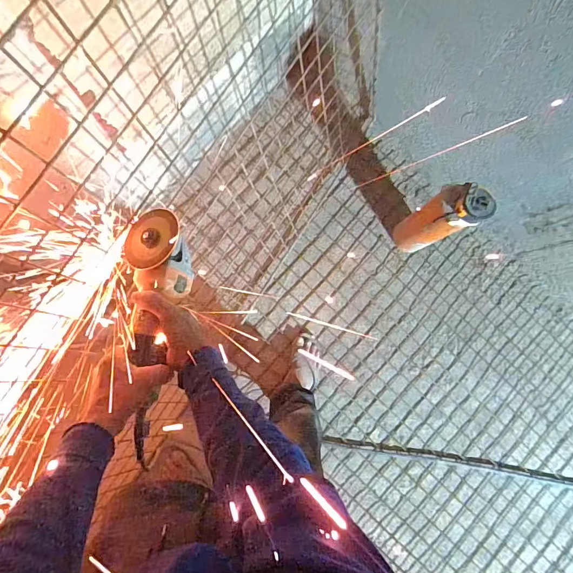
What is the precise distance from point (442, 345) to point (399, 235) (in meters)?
0.389

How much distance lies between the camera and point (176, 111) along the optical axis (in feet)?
3.231

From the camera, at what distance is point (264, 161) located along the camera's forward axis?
130.0 centimetres

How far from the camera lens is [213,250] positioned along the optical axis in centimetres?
127.0

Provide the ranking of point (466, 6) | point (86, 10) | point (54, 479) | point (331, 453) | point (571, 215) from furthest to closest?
point (331, 453)
point (571, 215)
point (466, 6)
point (86, 10)
point (54, 479)

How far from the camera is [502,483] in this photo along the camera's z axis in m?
1.285

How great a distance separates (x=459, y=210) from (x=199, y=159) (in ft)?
2.658

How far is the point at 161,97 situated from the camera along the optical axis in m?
0.899

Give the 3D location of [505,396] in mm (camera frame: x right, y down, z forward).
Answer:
(721, 363, 1308)

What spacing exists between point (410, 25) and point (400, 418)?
1.109m

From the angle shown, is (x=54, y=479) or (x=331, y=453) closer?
(x=54, y=479)

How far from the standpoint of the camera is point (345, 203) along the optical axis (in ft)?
4.323

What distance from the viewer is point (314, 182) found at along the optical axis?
1.252m

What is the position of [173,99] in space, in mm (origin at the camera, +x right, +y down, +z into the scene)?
(-265, -437, 930)

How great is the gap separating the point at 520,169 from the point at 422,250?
36.5cm

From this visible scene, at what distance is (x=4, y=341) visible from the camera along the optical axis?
556 mm

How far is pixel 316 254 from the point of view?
1.306m

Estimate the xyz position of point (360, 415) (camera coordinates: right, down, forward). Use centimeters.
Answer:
(23.8, 41.4, 127.1)

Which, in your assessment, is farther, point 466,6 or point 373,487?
point 373,487

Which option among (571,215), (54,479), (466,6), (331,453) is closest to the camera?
(54,479)

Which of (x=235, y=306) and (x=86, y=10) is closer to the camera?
(x=86, y=10)

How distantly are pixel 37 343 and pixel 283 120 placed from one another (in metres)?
1.017

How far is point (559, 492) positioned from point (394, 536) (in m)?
0.557
